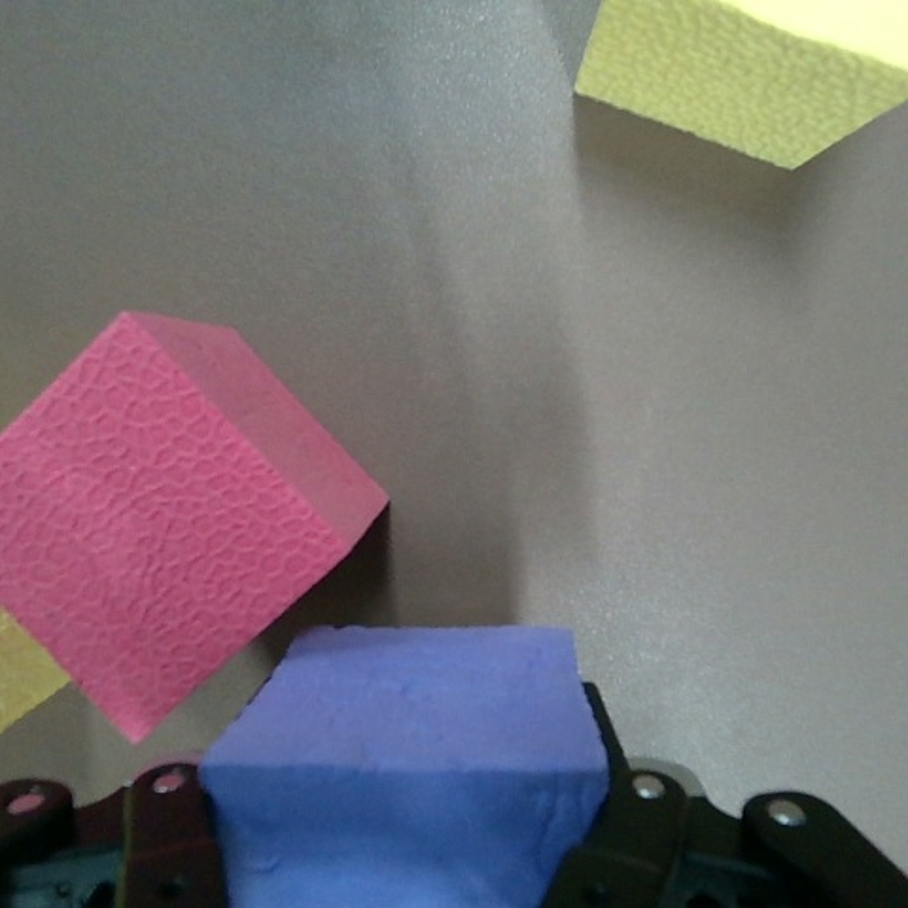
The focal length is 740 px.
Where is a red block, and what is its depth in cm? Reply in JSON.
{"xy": [150, 511], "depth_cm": 13.5}
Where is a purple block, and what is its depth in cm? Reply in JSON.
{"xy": [405, 731], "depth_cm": 11.5}
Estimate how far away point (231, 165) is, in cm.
18.4
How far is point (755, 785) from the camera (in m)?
0.206
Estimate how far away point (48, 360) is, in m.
0.191
